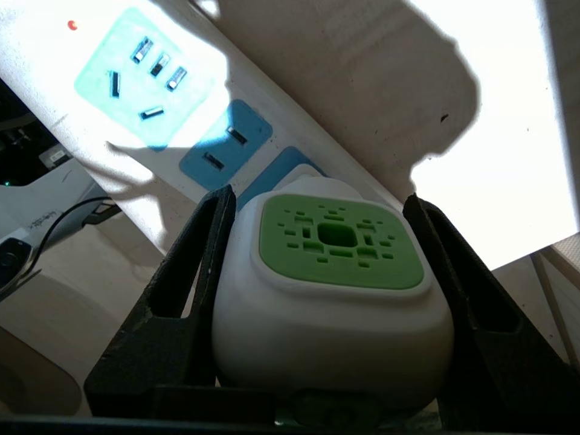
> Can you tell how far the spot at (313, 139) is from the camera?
approx. 0.200 meters
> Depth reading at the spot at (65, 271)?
approx. 0.994 meters
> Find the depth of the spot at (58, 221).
approx. 0.685 meters
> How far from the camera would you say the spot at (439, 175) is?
approx. 0.219 meters
